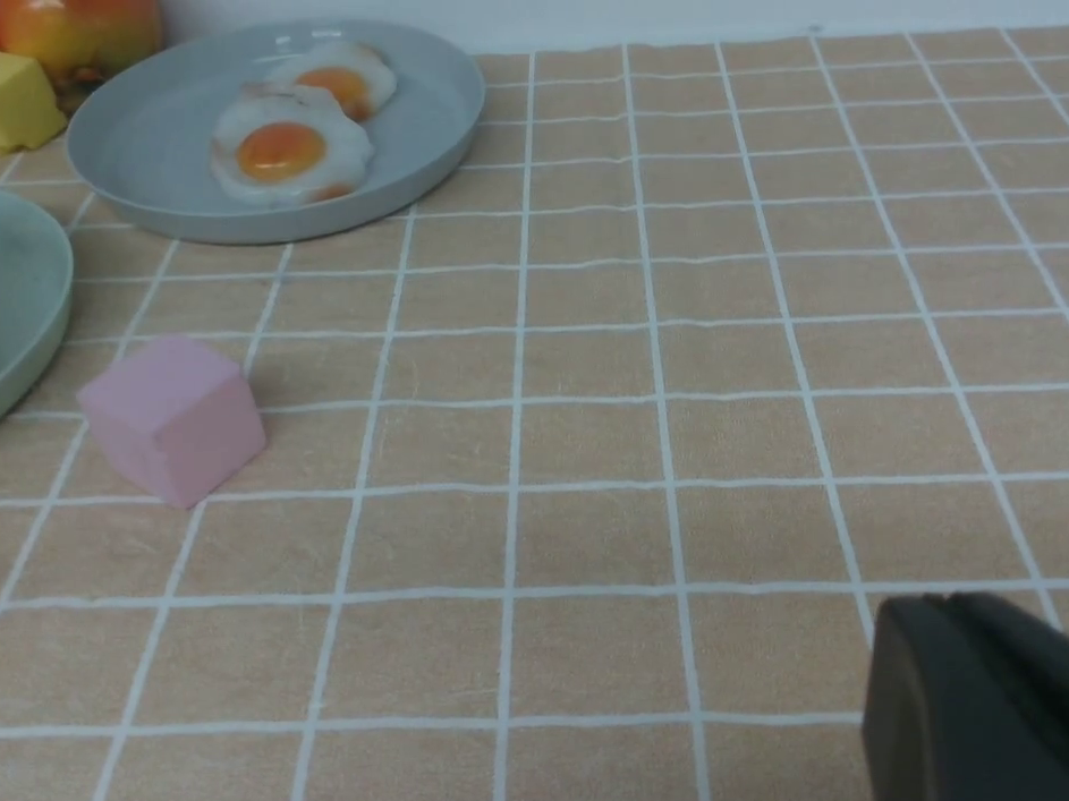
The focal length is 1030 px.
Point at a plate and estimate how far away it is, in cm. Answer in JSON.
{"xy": [141, 126], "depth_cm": 48.8}
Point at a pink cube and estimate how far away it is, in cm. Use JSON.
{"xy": [176, 426], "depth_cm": 29.9}
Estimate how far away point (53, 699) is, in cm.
26.8
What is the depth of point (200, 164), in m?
0.464
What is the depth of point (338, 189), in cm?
43.9
